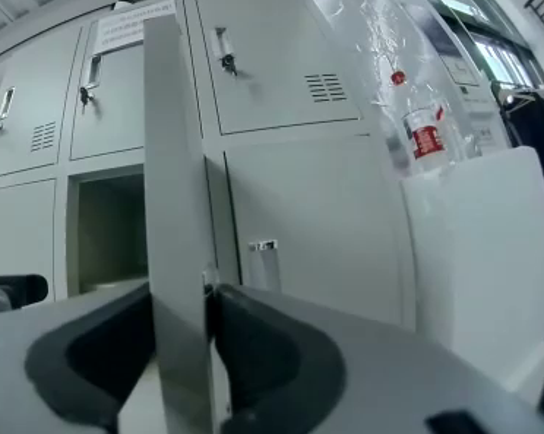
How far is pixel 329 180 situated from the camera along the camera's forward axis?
1.199 ft

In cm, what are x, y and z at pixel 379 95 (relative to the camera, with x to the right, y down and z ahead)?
(25.3, -25.2, 45.9)

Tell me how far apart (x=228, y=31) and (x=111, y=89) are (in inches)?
11.06

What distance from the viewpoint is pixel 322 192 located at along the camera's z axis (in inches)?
14.20

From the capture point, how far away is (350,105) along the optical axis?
392mm

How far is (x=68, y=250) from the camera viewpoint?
0.274 m

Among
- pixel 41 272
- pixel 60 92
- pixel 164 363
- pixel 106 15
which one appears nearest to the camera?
pixel 164 363

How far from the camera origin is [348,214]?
14.39 inches

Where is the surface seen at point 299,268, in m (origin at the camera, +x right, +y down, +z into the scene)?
(0.041, 0.075, 0.341)

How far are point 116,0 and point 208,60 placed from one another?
1298 mm

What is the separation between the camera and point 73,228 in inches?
11.39

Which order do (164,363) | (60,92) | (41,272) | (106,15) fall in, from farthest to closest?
(106,15) → (60,92) → (41,272) → (164,363)

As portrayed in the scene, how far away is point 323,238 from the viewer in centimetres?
35.3

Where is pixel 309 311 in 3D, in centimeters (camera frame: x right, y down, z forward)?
(1.7, 3.9, 9.4)

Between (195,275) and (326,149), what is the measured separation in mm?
332

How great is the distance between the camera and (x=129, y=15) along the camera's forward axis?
0.327 meters

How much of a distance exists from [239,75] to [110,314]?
1.378 ft

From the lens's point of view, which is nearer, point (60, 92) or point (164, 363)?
point (164, 363)

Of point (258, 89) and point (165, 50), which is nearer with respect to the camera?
point (165, 50)

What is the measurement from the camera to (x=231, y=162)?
1.110 feet

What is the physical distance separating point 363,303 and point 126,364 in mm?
350

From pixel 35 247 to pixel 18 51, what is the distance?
2.121 ft

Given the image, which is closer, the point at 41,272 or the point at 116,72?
the point at 41,272
